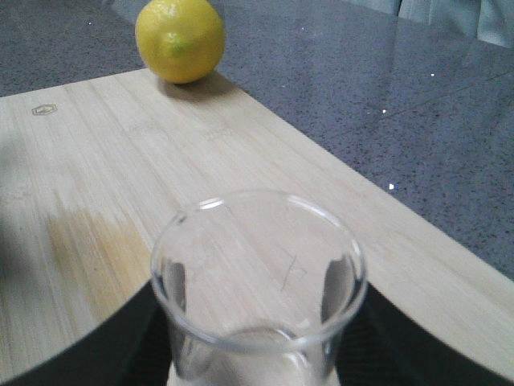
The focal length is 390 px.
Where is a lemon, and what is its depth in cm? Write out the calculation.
Pixel: (179, 32)
Edges: (136, 41), (224, 41)
Span in pixels = 224 - 136 = 88 px
Actual span: about 6.2 cm
Depth = focal length * actual span / span in pixels = 390 * 6.2 / 88 = 27.5 cm
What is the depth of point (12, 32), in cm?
48.5
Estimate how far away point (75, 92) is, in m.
0.30
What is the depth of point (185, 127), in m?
0.26
